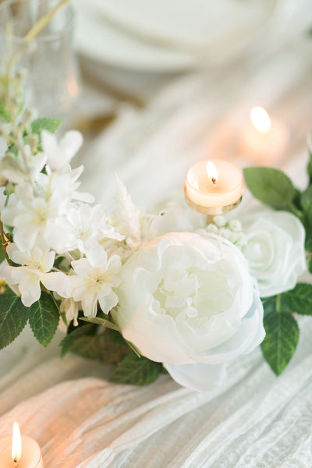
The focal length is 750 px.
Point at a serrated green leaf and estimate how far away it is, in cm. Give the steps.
Position in the image: (279, 340)
Opposite edges: (276, 374), (282, 312)
Span in the image = sqrt((282 - 276)^2 + (374 - 312)^2) = 62 px
Physical span ≈ 4.4 cm
Distance from the camera = focal length * physical span / span in the image = 750 * 4.4 / 62 = 53.2 cm
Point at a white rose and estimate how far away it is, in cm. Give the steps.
Position in the image: (190, 306)
Opposite edges: (150, 242), (223, 371)
Span in the image = sqrt((223 - 150)^2 + (371 - 242)^2) = 148 px
Physical span ≈ 8.8 cm
Distance from the camera = focal length * physical span / span in the image = 750 * 8.8 / 148 = 44.6 cm
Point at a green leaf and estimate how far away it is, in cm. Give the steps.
Position in the image: (93, 345)
Opposite edges: (64, 338), (127, 353)
Span in the image = sqrt((127 - 64)^2 + (353 - 338)^2) = 65 px
Physical span ≈ 4.8 cm
Distance from the camera = focal length * physical span / span in the image = 750 * 4.8 / 65 = 55.4 cm
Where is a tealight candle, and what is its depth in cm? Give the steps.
Position in the image: (214, 186)
Opposite edges: (185, 192), (242, 180)
Span in the image = sqrt((242 - 185)^2 + (192 - 180)^2) = 58 px
Physical span ≈ 3.8 cm
Distance from the camera = focal length * physical span / span in the image = 750 * 3.8 / 58 = 49.1 cm
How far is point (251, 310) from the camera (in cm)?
46.2
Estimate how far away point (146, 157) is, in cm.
80.5
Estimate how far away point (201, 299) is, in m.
0.456
